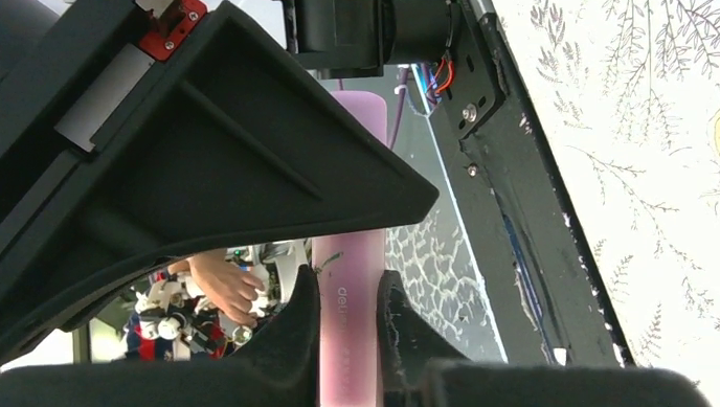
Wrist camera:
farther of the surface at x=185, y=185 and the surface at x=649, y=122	the surface at x=649, y=122
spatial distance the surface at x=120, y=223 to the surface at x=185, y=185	18 mm
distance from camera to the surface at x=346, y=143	132 mm
